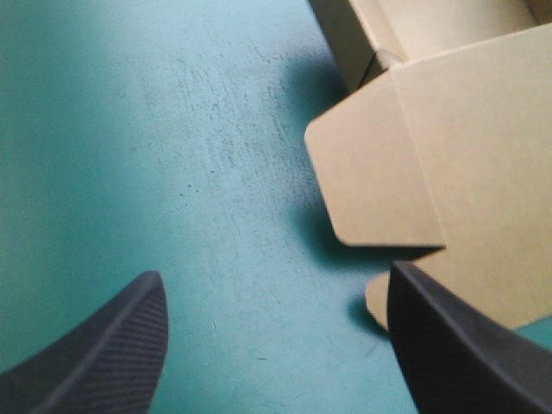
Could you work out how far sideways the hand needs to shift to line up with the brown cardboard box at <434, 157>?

right 0.119 metres

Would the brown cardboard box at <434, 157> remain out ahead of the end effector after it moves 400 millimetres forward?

no

